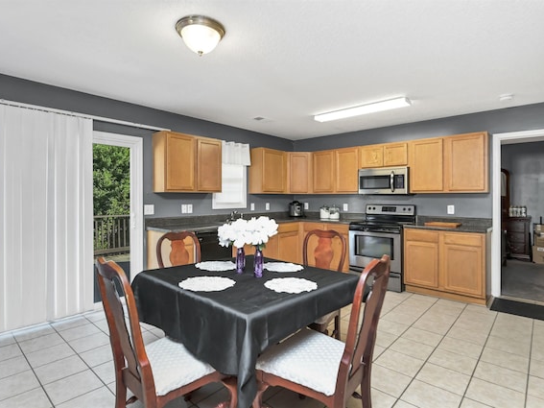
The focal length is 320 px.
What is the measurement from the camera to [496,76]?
306cm

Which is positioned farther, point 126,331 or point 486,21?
point 486,21

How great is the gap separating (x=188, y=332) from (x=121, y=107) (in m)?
3.11

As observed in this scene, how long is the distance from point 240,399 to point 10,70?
3381mm

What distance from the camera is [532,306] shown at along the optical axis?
3.85 meters

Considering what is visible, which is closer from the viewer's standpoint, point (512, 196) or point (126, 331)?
point (126, 331)

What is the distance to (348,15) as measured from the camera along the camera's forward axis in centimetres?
203

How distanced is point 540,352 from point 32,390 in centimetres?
395

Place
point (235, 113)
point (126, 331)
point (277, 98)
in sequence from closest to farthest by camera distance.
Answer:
1. point (126, 331)
2. point (277, 98)
3. point (235, 113)

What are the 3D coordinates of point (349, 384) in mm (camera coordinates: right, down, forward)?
(369, 861, 1519)

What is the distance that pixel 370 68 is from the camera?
2869mm

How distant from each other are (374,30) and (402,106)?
69.2 inches

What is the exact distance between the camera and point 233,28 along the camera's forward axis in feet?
7.12

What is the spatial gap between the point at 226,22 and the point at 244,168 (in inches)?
133

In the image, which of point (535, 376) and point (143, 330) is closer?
point (535, 376)

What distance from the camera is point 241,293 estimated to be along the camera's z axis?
175 cm

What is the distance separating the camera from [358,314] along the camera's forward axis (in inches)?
52.5

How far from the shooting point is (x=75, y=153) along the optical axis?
10.8 feet

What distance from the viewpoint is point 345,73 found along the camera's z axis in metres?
2.98

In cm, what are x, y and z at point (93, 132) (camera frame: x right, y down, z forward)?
(-204, -81, 353)

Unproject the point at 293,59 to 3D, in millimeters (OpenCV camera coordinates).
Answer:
(174, -1219, 2662)

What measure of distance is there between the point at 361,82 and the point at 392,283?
2.81 meters

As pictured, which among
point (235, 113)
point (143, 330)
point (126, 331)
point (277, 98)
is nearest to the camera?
point (126, 331)
